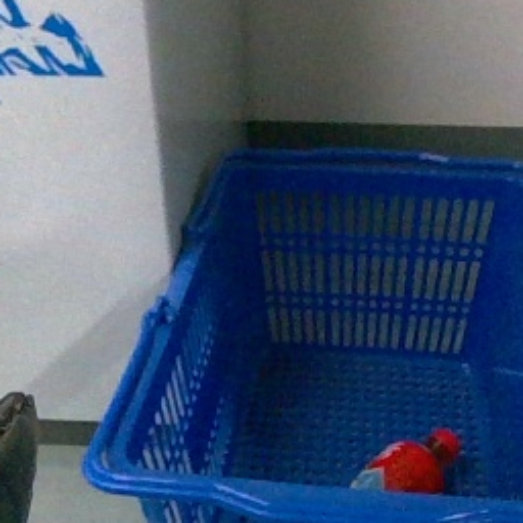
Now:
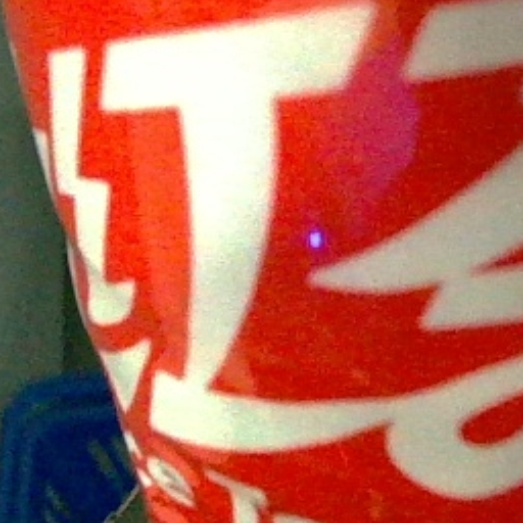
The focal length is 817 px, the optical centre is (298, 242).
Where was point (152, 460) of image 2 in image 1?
moved
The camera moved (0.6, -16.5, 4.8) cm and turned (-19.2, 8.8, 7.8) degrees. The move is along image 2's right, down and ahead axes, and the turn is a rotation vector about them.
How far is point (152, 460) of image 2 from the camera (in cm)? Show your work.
Match in image 1: it moved, so can't triangulate
Depth by eye ~ 6.7 cm
